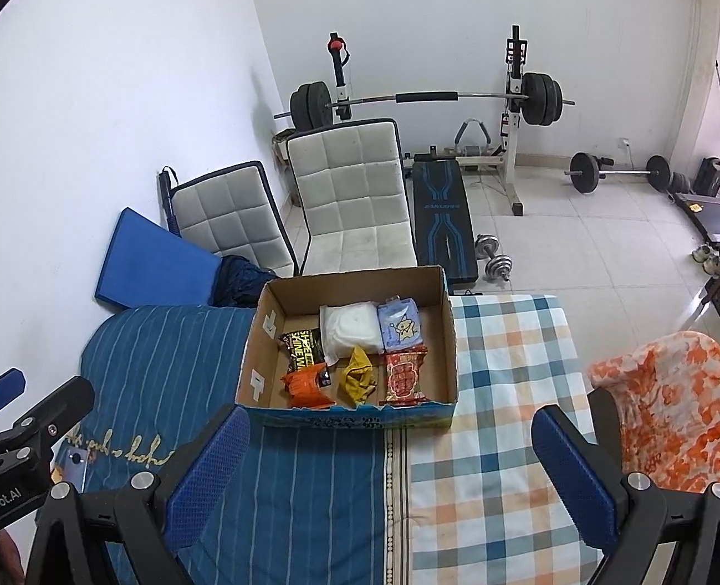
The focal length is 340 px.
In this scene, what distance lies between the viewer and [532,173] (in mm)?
2081

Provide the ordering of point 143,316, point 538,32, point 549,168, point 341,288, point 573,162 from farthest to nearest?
point 549,168 > point 573,162 > point 538,32 > point 143,316 > point 341,288

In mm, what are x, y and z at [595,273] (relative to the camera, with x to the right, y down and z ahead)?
(1202, -110, 1458)

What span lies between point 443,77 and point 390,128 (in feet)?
3.654

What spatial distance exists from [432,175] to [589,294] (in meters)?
1.067

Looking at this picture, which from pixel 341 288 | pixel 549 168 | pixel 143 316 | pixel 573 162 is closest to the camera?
pixel 341 288

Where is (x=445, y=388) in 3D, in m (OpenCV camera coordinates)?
(0.139, 0.157, 0.536)

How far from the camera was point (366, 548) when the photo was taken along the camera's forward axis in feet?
1.306

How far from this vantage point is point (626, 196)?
181.5 cm

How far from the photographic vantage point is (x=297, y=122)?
165.5cm

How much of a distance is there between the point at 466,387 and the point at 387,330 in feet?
0.550

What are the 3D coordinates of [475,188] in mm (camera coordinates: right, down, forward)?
(731, -682, 2045)

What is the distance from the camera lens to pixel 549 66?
1531 millimetres

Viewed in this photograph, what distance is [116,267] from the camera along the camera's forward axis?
31.30 inches

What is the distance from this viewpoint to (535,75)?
4.466 ft

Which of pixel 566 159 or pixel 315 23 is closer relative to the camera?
pixel 315 23

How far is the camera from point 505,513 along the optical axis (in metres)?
0.390

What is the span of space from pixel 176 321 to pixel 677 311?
7.029 ft

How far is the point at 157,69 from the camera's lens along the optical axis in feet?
2.895

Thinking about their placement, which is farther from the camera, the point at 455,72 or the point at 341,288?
the point at 455,72

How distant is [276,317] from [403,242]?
689 mm

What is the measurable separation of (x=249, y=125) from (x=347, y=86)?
1.923 ft

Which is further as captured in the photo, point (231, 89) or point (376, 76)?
point (376, 76)
